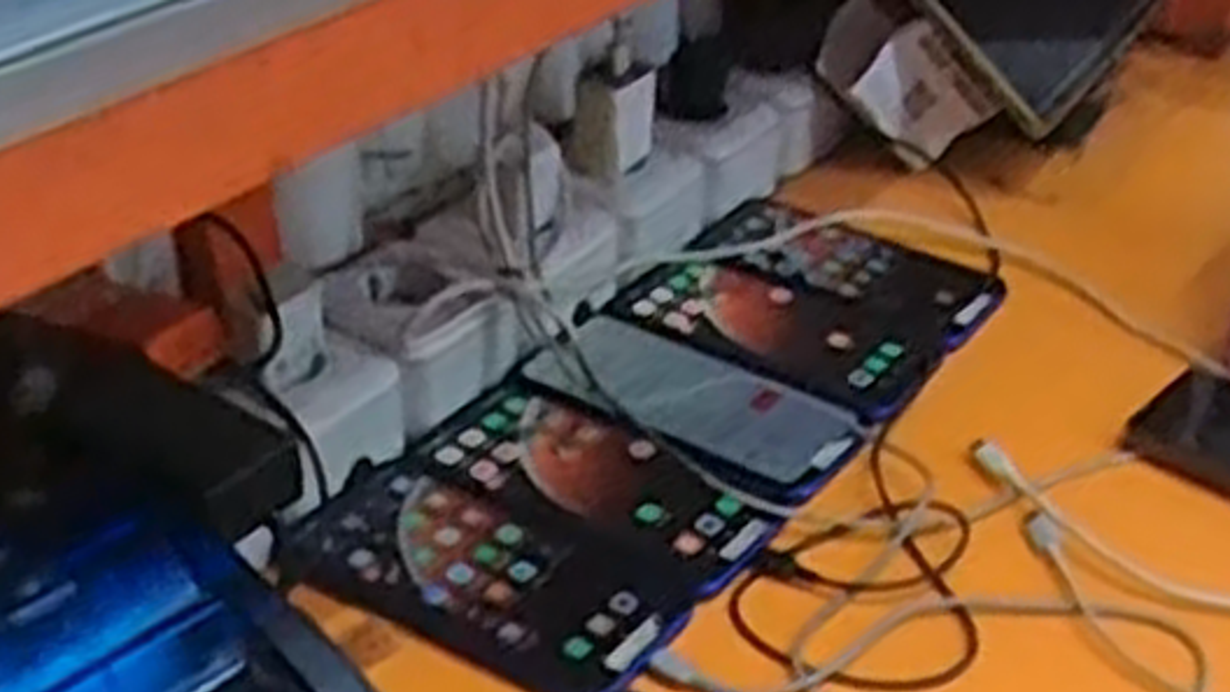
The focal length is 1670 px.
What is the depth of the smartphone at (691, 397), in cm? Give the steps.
Edge pixels: (538, 353), (828, 482)
Real size parallel to the image plane ≈ 14.5 cm
Size in pixels = √((828 - 538)² + (482 - 353)²) = 317 px
Depth = focal length × real size / size in pixels = 1670 × 14.5 / 317 = 76.4 cm
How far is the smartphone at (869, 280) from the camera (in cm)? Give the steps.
Edge pixels: (726, 216), (986, 318)
Real size parallel to the image plane ≈ 14.6 cm
Size in pixels = √((986 - 726)² + (318 - 216)²) = 279 px
Depth = focal length × real size / size in pixels = 1670 × 14.6 / 279 = 87.4 cm
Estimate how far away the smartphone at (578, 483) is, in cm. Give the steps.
Edge pixels: (460, 412), (755, 558)
Real size parallel to the image plane ≈ 14.2 cm
Size in pixels = √((755 - 460)² + (558 - 412)²) = 329 px
Depth = focal length × real size / size in pixels = 1670 × 14.2 / 329 = 72.1 cm
